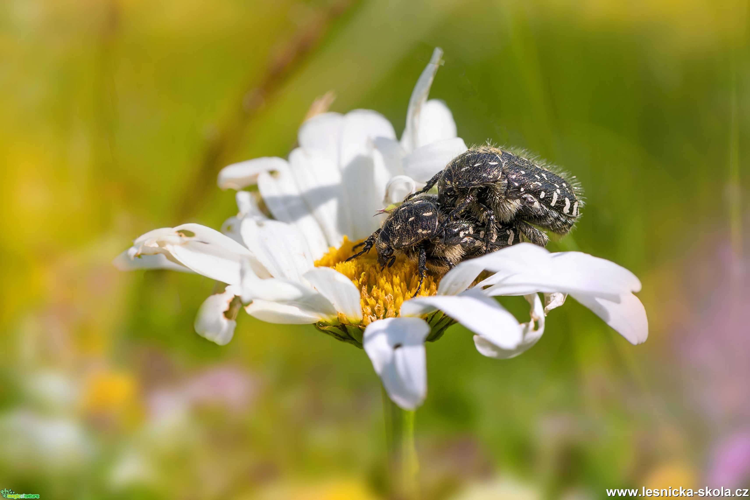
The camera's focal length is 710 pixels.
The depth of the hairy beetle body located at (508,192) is 51mm.
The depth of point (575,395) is 58mm.
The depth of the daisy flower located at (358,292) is 49mm.
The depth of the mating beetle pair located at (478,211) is 54mm.
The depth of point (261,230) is 56mm.
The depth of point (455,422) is 60mm.
